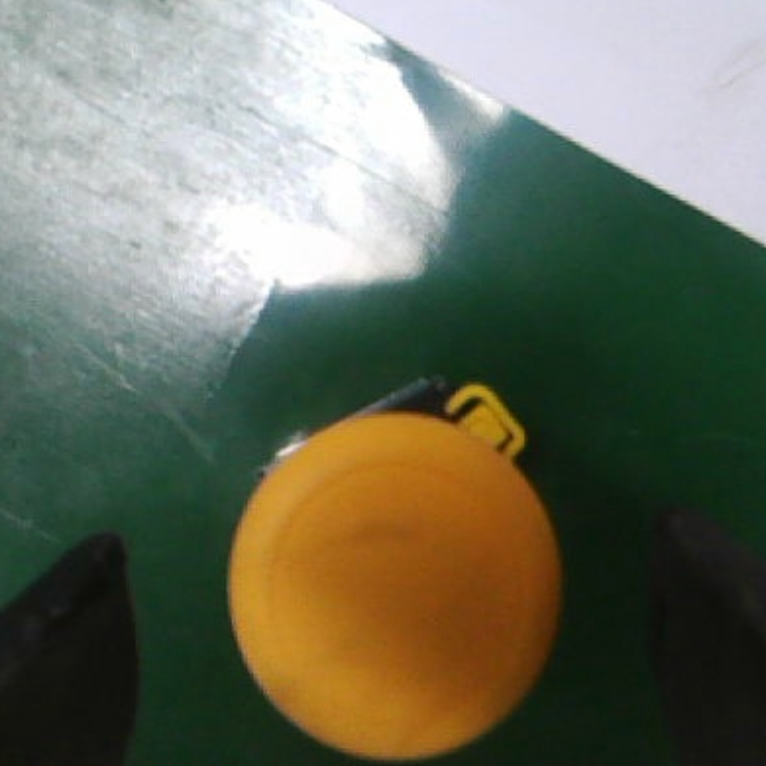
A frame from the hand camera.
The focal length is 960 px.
**The yellow cap: offset from the fingertips, in the hand frame (cm)?**
0.1 cm to the left, then 0.5 cm up, then 0.0 cm forward.

